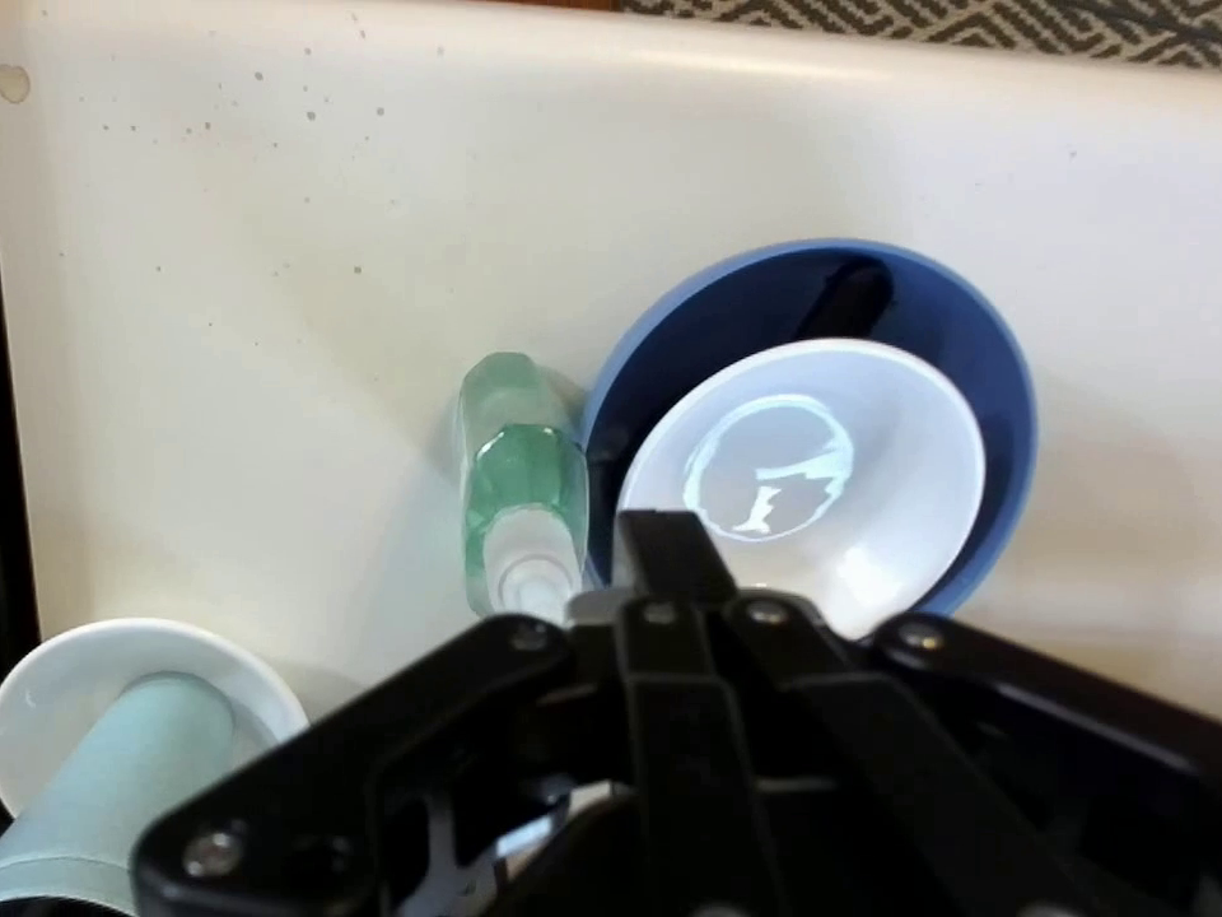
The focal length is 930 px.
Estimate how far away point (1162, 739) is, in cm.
10.0
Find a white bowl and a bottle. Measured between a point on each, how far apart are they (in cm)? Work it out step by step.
White bowl: at (817, 450), depth ≈ 36.5 cm
Bottle: at (517, 443), depth ≈ 29.9 cm
Offset across the image ≈ 11.9 cm
Depth offset = 36.5 - 29.9 = 6.6 cm
Straight-line distance = √(offset across the image² + depth offset²) = √(11.9² + 6.6²) = 13.6 cm
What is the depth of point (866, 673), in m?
0.107
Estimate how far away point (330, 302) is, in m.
0.373
